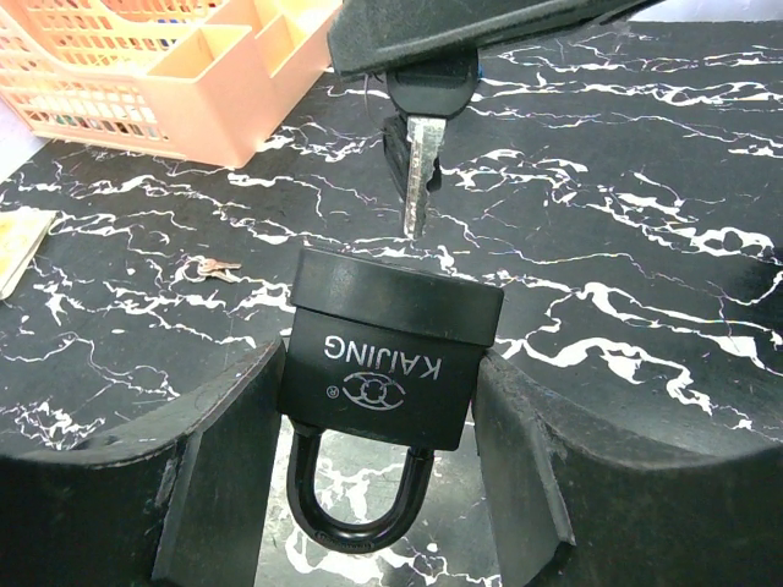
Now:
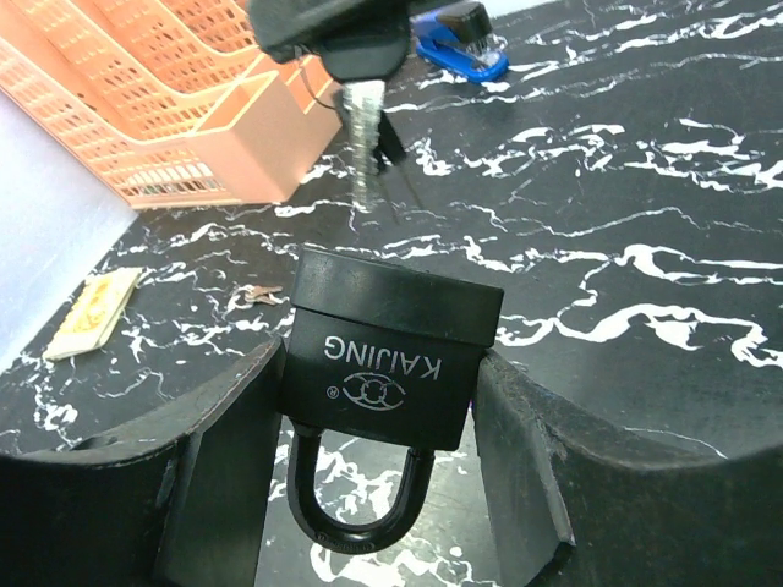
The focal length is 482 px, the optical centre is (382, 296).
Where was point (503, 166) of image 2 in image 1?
[476, 181]
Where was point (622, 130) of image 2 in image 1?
[585, 170]
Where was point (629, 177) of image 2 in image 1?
[590, 218]
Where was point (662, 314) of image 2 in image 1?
[614, 349]
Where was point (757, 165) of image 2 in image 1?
[693, 229]
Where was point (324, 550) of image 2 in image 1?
[302, 544]
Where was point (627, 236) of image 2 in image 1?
[587, 273]
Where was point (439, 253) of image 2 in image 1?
[413, 258]
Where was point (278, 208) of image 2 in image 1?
[232, 174]
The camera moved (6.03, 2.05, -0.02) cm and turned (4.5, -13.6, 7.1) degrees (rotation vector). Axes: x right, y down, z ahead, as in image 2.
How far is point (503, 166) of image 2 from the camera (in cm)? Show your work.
In image 1: (476, 181)
Lens distortion: small
Corrected for the turn = (476, 181) rotated by (-4.5, 13.6, -7.1) degrees = (586, 195)
Disparity in x = 586 - 503 = 83 px
Pixels from centre = 586 - 382 = 204 px
Depth = (focal length * move right - pixels from centre * move ahead) / disparity = (482 * 6.03 - 204 * (-0.02)) / 83 = (2906.46 - (-4.08)) / 83 = 2910.54 / 83 = 35.1 cm
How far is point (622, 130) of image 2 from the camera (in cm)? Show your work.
In image 1: (585, 170)
Lens distortion: small
Corrected for the turn = (585, 170) rotated by (-4.5, 13.6, -7.1) degrees = (713, 161)
Disparity in x = 713 - 622 = 91 px
Pixels from centre = 713 - 382 = 331 px
Depth = (focal length * move right - pixels from centre * move ahead) / disparity = (482 * 6.03 - 331 * (-0.02)) / 91 = (2906.46 - (-6.62)) / 91 = 2913.08 / 91 = 32.0 cm
